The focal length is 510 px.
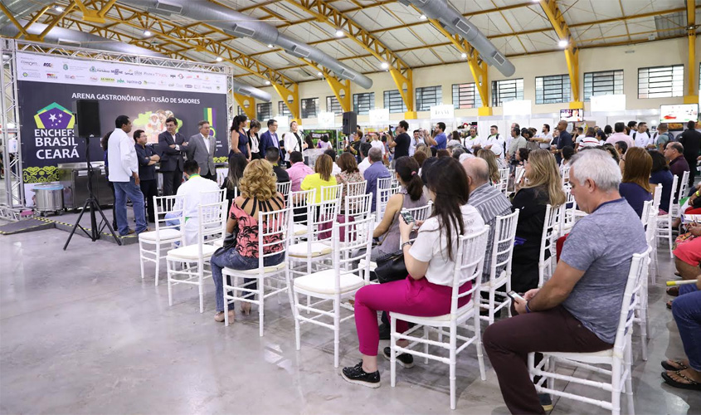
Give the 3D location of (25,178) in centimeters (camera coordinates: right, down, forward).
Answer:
(-536, -49, 845)

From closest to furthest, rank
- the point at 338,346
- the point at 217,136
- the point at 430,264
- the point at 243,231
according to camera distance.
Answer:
the point at 430,264
the point at 338,346
the point at 243,231
the point at 217,136

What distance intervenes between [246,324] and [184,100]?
7876 millimetres

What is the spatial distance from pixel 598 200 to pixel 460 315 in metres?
0.89

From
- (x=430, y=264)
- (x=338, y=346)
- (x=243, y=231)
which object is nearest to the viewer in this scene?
(x=430, y=264)

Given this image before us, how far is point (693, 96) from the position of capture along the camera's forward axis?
13.8m

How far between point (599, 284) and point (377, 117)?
16.1 meters

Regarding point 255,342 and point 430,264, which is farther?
point 255,342

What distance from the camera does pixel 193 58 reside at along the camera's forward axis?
23.0 meters

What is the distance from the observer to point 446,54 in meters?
18.0

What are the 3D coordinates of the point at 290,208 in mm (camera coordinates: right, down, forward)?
(-437, 9, 3756)

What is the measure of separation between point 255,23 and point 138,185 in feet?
32.6

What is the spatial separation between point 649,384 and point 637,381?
0.06 meters

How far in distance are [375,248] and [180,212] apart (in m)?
2.45

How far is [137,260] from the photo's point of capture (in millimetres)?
5676

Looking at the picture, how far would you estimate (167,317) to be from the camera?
3855 millimetres

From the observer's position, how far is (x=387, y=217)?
3434 mm

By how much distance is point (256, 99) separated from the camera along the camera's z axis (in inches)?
1026

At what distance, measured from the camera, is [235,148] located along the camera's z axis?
7984mm

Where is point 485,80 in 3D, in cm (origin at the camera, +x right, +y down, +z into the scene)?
(461, -432, 1750)

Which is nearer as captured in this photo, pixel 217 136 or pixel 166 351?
pixel 166 351

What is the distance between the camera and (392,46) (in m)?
18.2

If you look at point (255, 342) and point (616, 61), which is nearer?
point (255, 342)
